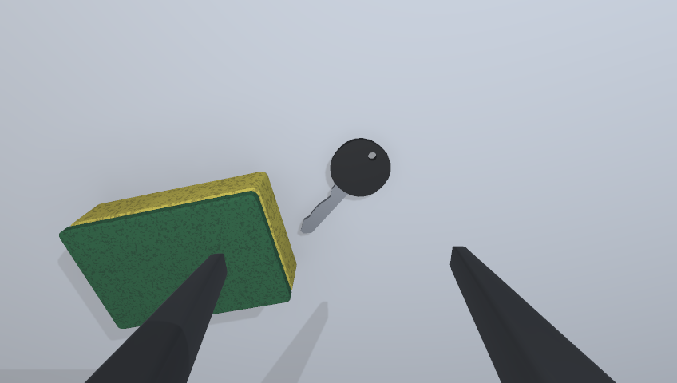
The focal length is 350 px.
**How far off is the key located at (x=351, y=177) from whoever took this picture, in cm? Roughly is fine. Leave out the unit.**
16

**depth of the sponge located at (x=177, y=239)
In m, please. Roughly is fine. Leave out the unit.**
0.15

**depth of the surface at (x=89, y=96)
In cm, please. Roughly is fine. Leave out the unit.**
15

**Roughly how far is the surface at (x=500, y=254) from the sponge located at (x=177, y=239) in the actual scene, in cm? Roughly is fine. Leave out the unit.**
16

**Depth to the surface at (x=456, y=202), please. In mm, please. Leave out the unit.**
171

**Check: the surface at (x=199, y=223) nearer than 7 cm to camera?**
No.

